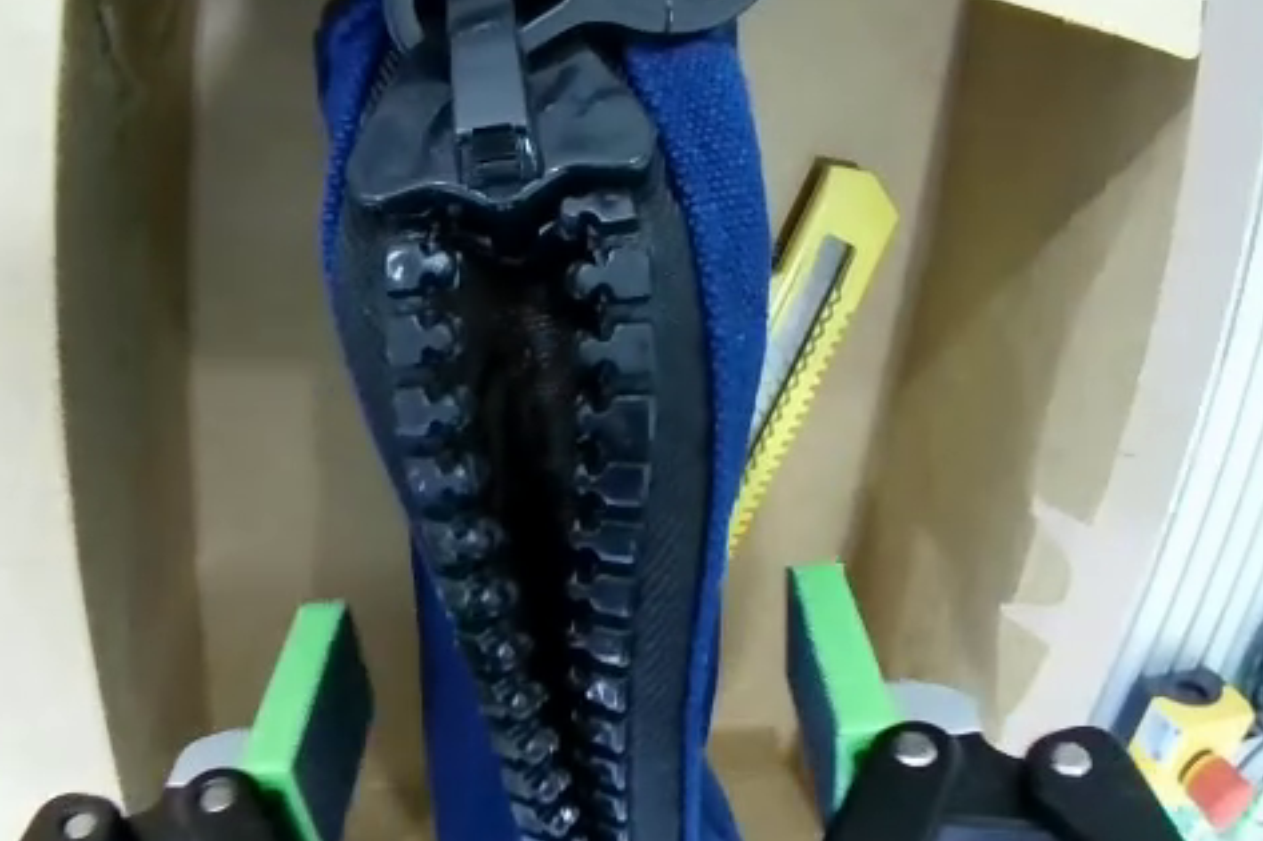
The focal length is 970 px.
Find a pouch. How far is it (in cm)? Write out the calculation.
Location: (559, 500)
Endpoints: (338, 323), (762, 346)
Size in the image = √((762 - 338)² + (346 - 323)²) = 425 px
True size ≈ 5.1 cm
Depth = focal length × true size / size in the image = 970 × 5.1 / 425 = 11.6 cm
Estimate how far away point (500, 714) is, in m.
0.121
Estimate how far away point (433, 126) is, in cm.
10.4
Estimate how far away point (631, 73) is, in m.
0.112
